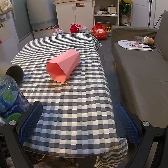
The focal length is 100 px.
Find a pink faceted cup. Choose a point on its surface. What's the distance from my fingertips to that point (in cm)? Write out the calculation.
Where the fingertips would meet: at (80, 102), depth ≈ 12.9 cm
Pink faceted cup: at (63, 66), depth ≈ 23.9 cm
Forward = object depth − fingertip depth = 23.9 − 12.9 = 11.0 cm
Right of the fingertips ≈ -4.0 cm
Down from the fingertips ≈ -5.6 cm
Total distance = √(forward² + right² + down²) = √(11.0² + (-4.0)² + (-5.6)²) = 13.0 cm
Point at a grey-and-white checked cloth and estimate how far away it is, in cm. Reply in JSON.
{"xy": [71, 103], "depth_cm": 21.4}
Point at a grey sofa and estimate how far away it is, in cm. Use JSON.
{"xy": [160, 71], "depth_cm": 55.3}
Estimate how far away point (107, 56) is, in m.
1.299
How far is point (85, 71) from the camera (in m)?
0.295
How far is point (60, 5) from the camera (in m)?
1.515
